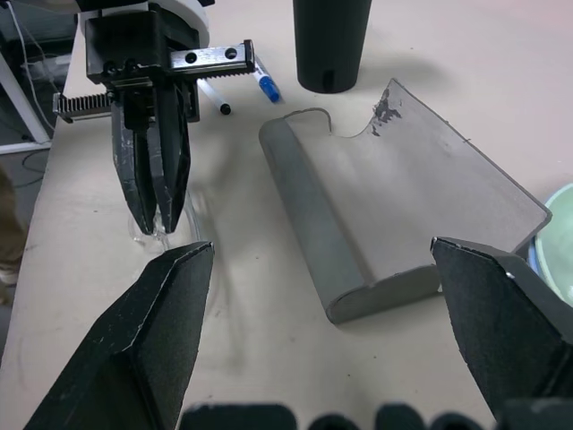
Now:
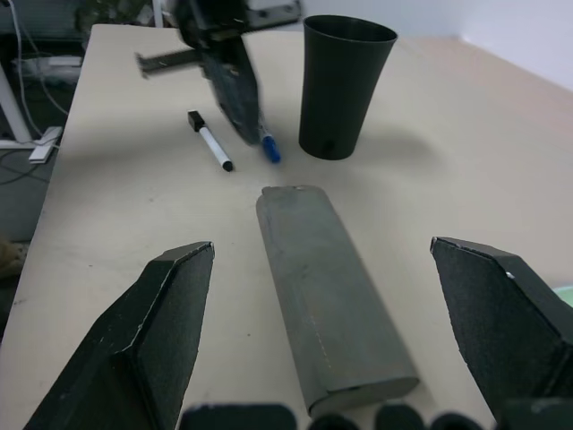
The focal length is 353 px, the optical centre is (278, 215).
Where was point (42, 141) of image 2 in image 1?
hidden
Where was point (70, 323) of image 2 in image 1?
[78, 262]
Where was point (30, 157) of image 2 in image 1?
hidden
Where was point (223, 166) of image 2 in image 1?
[220, 109]
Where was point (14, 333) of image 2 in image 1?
[27, 275]
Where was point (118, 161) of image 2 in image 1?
hidden
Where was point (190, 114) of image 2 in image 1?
hidden
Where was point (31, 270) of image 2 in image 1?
[39, 221]
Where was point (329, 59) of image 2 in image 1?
out of view
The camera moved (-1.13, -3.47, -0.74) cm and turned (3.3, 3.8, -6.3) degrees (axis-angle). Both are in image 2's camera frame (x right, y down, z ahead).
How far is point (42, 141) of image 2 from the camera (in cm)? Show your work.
In image 1: hidden, so can't triangulate
Estimated depth ≈ 138.4 cm
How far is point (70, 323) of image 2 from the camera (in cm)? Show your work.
In image 1: (78, 262)
Lens distortion: small
Corrected for the turn = (78, 262) rotated by (-3.3, -3.8, 6.3) degrees = (39, 260)
Disparity in y = 260 - 323 = -63 px
Pixels from centre = 260 - 215 = 45 px
Depth = (focal length · move down - pixels from centre · move ahead) / disparity = (353 · (-3.47) - 45 · (-0.74)) / (-63) = (-1224.91 - (-33.3)) / (-63) = -1191.61 / (-63) = 18.9 cm
